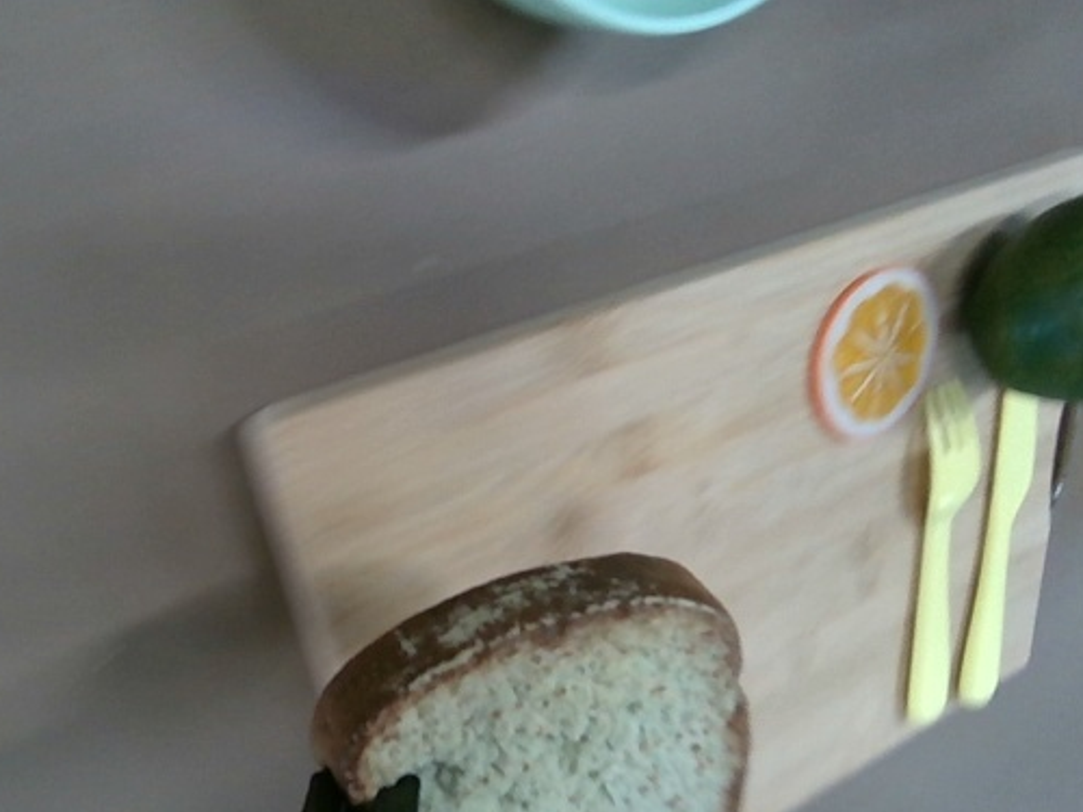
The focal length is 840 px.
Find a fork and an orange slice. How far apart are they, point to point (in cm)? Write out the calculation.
Fork: at (954, 447), depth ~ 31.0 cm
Orange slice: at (873, 349), depth ~ 28.2 cm
Difference across the image ~ 5.5 cm
Depth difference = 31.0 - 28.2 = 2.8 cm
Total distance = sqrt(difference across the image**2 + depth difference**2) = sqrt(5.5**2 + 2.8**2) = 6.2 cm
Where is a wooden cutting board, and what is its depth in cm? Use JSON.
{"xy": [642, 421], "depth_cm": 25.7}
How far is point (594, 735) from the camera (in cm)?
16.7
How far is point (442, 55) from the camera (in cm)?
21.1
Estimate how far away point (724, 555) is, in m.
0.291
